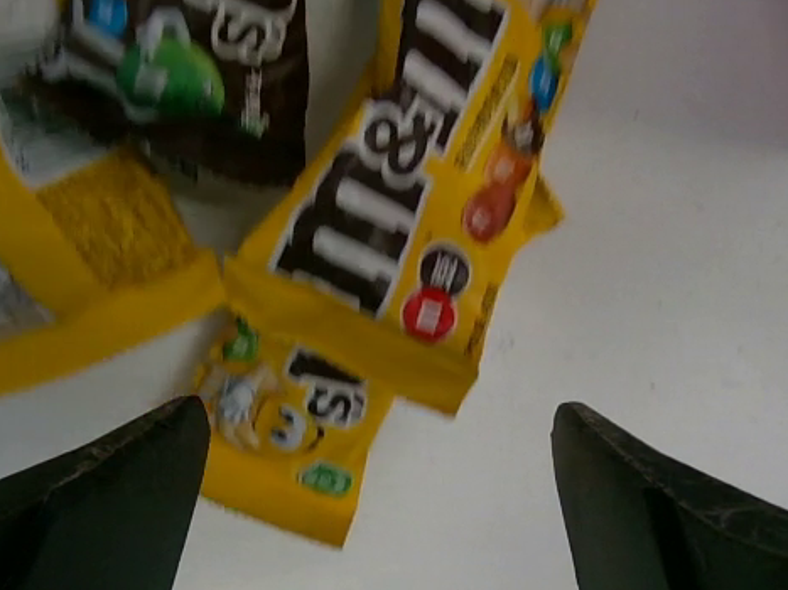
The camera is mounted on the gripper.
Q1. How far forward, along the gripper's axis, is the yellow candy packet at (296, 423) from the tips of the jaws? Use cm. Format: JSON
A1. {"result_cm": 1.5}

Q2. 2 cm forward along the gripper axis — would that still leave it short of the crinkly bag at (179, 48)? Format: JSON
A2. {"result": true}

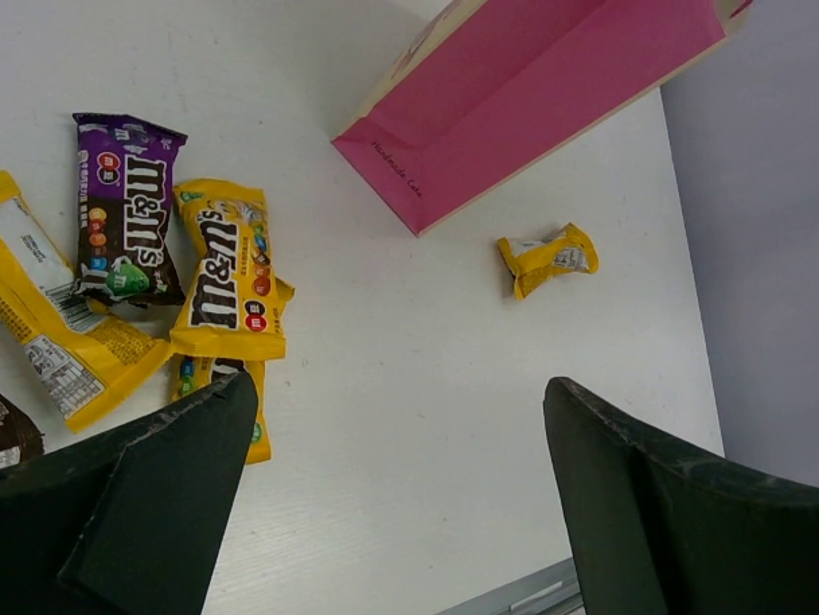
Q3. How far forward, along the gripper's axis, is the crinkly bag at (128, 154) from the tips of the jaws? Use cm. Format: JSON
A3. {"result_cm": 19.6}

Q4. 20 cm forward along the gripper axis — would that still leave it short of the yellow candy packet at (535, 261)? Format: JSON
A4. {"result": true}

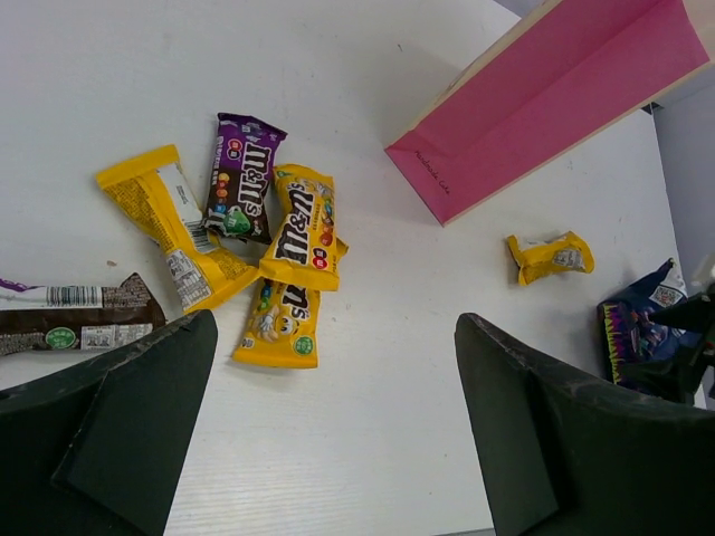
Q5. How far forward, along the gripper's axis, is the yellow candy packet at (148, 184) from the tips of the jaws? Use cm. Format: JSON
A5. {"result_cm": 17.4}

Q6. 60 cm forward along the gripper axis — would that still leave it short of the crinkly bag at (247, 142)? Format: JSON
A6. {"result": false}

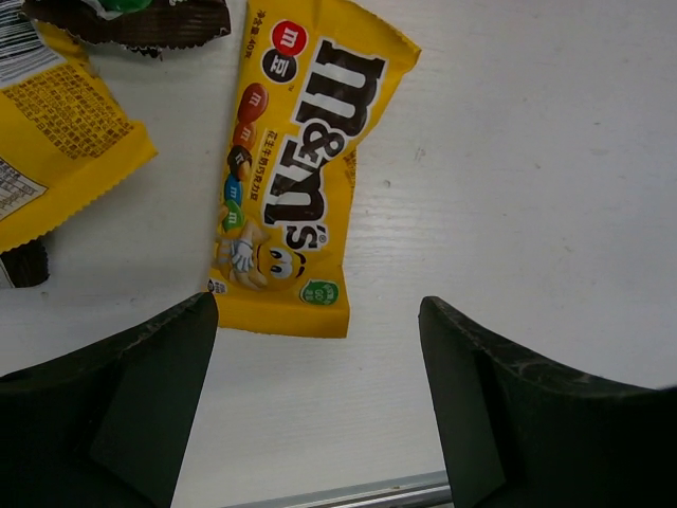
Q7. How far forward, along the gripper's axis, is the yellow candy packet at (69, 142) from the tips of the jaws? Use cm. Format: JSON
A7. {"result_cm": 2.5}

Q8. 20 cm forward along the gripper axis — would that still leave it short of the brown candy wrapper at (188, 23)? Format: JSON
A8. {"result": false}

